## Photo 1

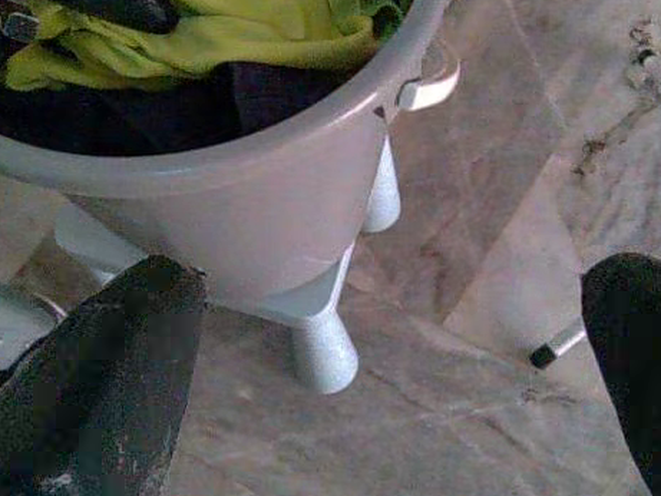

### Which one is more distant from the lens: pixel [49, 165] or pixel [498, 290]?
pixel [498, 290]

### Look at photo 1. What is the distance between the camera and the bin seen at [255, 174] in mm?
279 mm

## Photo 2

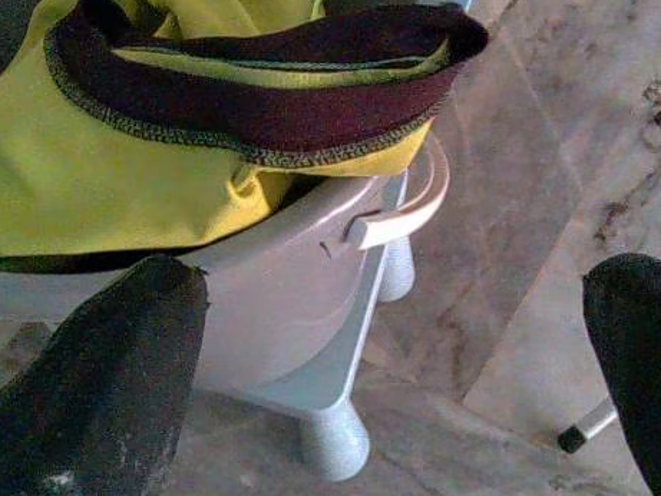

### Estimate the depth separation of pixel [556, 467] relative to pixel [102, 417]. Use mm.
664 mm

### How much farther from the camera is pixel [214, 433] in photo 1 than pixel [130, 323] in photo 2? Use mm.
713 mm

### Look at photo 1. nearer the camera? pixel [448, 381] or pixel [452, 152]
pixel [448, 381]

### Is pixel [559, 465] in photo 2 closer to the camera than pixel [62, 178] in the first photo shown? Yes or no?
no

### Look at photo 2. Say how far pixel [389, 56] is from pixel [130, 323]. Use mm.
142 mm

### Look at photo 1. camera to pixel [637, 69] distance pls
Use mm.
982 mm

